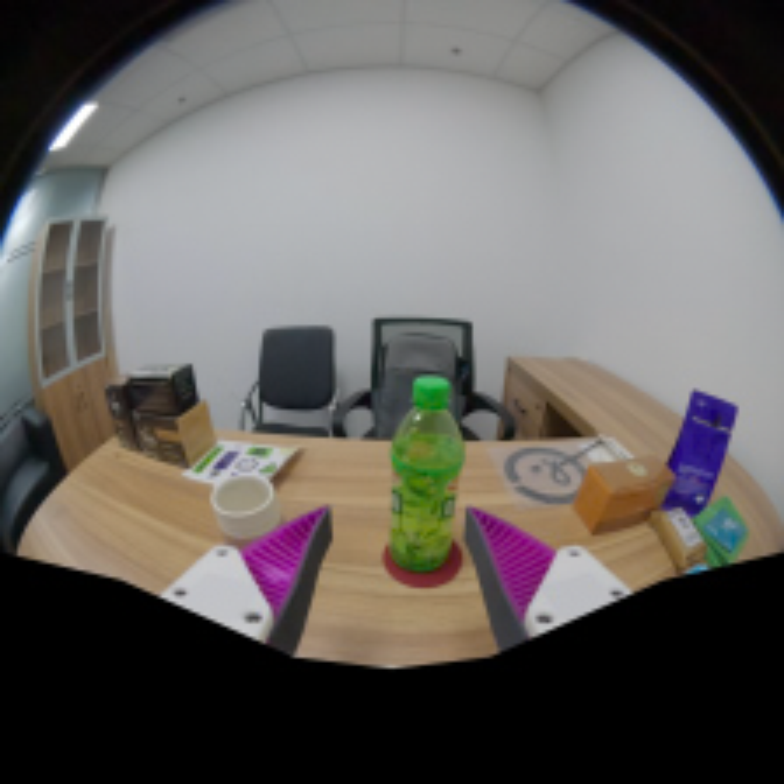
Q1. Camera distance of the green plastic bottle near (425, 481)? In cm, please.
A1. Its depth is about 23.2 centimeters.

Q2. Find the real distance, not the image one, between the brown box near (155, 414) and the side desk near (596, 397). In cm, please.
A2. They're about 110.4 centimeters apart.

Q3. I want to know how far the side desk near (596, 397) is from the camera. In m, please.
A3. Depth: 0.792 meters.

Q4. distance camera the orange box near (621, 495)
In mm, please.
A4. Close to 273 millimeters.

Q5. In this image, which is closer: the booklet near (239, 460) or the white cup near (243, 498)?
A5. The white cup, by the look of it.

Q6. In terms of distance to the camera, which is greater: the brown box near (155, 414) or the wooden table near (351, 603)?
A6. I'd go with the brown box.

